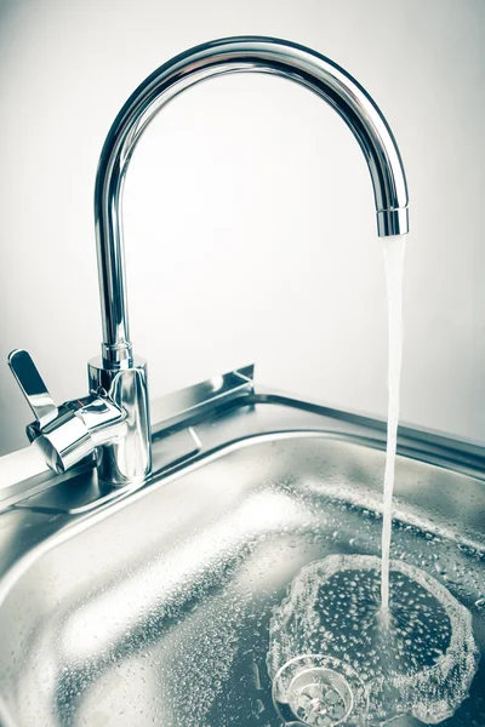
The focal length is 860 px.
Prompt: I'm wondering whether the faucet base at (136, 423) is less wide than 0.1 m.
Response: Yep.

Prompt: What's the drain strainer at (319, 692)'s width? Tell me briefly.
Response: 0.073 m

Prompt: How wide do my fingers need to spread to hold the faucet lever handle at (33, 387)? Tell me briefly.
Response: 0.018 m

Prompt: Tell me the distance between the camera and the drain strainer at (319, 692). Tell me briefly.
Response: It's about 0.657 m away.

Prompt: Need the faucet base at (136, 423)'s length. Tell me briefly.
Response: It's about 0.101 m long.

